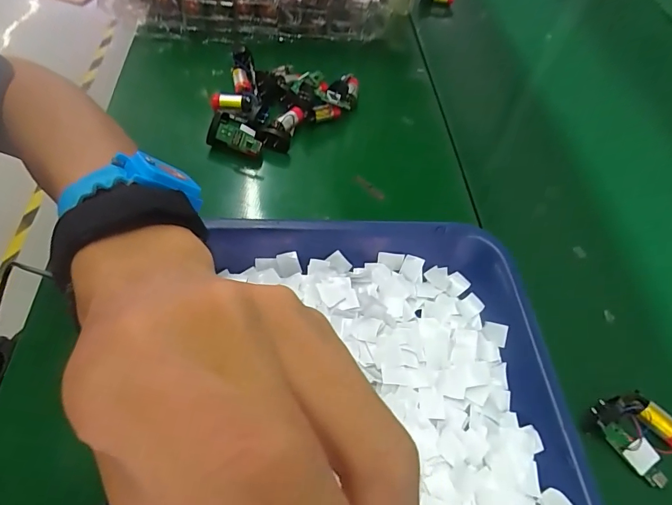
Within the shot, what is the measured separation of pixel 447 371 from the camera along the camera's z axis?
0.871 ft

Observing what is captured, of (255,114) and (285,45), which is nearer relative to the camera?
(255,114)

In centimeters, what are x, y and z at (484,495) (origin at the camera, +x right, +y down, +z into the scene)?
(8.4, 13.6, 23.0)

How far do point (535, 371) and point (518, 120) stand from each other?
1080 millimetres

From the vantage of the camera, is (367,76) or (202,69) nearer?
(202,69)

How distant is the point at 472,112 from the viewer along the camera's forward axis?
1.133 m

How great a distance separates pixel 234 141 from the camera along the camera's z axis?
36.0 cm

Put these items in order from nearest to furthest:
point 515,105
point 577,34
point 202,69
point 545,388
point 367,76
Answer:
1. point 545,388
2. point 202,69
3. point 367,76
4. point 577,34
5. point 515,105

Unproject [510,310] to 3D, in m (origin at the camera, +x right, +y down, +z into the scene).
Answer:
(0.121, 0.040, 0.283)

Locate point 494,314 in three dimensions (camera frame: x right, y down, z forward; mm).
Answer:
(114, 44, 292)

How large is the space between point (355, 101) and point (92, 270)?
34.7cm

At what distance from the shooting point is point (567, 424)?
0.238 m

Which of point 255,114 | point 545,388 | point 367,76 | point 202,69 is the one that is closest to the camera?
point 545,388

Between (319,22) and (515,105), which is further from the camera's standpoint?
(515,105)

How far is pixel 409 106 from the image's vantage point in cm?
54.6

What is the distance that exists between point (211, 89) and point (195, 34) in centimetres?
5.9

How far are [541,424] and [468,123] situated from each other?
1.064 m

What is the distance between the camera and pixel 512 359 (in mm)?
272

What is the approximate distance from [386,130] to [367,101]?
66mm

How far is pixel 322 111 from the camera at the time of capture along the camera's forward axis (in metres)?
0.404

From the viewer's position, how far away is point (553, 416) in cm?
24.1

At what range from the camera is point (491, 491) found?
0.757 ft

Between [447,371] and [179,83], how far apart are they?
456 millimetres
